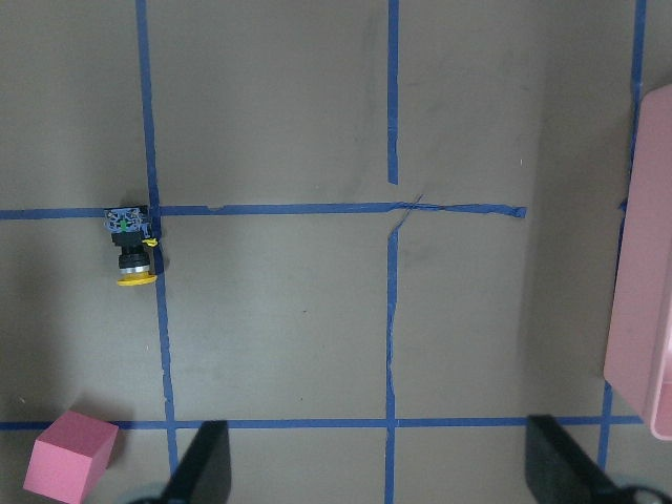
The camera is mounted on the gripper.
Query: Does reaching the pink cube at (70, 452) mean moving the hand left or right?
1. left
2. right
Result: 1. left
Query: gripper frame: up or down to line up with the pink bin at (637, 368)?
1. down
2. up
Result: 1. down
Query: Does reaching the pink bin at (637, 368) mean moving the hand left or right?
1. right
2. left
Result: 1. right
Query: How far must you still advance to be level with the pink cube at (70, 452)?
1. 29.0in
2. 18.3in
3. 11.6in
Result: 3. 11.6in
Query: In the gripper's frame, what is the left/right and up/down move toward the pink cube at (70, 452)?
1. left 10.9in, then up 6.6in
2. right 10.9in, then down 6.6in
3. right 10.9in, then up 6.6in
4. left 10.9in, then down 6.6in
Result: 4. left 10.9in, then down 6.6in
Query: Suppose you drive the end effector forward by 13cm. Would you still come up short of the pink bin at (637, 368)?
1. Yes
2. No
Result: 1. Yes
